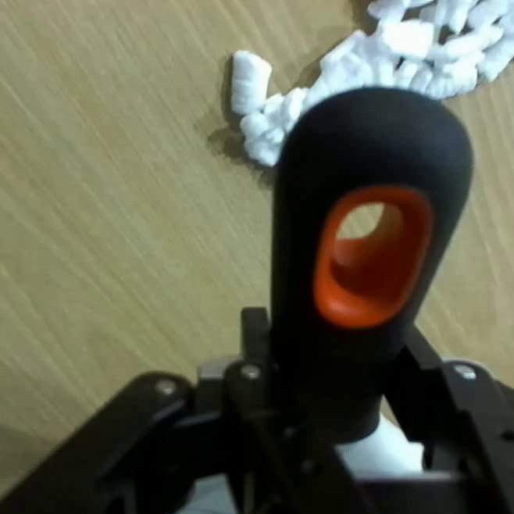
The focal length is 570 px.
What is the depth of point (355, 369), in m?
0.14
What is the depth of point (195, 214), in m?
0.34
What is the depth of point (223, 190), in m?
0.33
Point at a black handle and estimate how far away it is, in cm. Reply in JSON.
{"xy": [377, 149], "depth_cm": 9.7}
